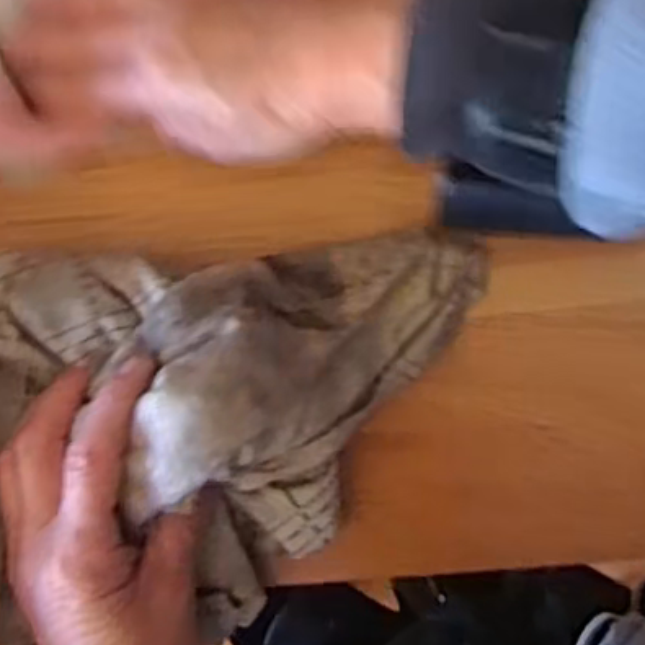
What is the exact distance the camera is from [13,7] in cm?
37.4

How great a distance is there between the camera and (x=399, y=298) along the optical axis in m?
0.375

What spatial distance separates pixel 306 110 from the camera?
12.53 inches

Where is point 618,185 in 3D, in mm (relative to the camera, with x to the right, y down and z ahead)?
(83, -39, 275)

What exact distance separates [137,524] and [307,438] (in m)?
0.069

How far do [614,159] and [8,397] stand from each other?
0.239 metres

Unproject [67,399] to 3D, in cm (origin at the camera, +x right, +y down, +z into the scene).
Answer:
(-9.4, 2.8, 34.4)

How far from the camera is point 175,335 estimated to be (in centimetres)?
33.3

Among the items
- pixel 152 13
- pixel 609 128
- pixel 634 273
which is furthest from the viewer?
pixel 634 273

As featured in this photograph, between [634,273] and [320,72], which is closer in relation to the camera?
[320,72]

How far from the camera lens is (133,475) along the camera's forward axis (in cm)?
32.7

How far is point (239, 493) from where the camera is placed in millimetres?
360

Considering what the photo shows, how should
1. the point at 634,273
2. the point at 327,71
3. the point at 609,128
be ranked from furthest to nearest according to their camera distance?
the point at 634,273, the point at 327,71, the point at 609,128

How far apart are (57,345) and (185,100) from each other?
0.101m

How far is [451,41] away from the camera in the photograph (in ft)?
0.975

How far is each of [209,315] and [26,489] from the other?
90mm

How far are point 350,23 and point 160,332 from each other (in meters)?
0.126

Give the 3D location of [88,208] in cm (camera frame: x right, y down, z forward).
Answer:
(-9.5, -4.6, 37.7)

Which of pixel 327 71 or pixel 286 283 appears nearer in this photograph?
pixel 327 71

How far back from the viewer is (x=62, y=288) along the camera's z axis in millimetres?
340

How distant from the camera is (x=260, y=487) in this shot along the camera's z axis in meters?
0.361

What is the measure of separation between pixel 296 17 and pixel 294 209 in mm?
87
